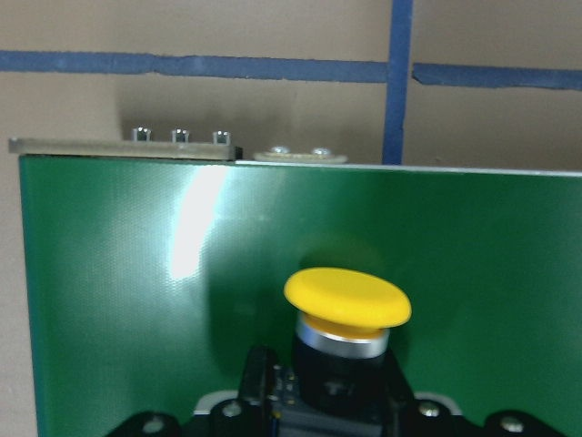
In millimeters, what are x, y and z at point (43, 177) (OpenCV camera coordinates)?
(-88, -15, 147)

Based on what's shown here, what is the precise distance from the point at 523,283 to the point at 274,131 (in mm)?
130

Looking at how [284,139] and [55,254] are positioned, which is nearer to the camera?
[55,254]

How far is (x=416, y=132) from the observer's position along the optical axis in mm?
212

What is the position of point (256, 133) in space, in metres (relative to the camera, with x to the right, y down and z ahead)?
(-0.018, -0.044, 0.213)

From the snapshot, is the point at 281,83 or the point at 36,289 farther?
the point at 281,83

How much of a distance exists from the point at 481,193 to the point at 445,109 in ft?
0.257

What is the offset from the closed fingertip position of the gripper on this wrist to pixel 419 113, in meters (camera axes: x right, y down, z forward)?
(0.051, -0.111, 0.051)

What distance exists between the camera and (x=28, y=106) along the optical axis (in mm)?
212

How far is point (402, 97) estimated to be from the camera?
21.0 centimetres

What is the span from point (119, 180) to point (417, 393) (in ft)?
0.439

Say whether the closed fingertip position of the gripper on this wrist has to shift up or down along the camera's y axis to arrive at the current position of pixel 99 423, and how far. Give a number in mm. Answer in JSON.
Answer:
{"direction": "down", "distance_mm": 20}

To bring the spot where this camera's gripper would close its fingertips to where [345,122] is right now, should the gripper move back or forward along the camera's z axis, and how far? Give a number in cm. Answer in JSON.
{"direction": "forward", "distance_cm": 5.2}

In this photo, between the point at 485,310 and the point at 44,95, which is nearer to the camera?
the point at 485,310

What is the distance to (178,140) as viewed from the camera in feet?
0.697

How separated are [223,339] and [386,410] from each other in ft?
0.207

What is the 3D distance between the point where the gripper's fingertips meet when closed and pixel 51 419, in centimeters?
10.7

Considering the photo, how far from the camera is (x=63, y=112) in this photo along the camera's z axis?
213 mm

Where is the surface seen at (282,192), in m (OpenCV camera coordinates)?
(-0.004, -0.010, 0.148)

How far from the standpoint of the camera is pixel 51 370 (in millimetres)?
158

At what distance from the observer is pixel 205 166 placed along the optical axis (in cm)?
14.6

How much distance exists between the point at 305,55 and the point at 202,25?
0.171 ft

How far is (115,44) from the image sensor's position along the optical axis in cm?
20.8

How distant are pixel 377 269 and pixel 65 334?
0.118m

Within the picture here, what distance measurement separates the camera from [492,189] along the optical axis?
0.485 ft
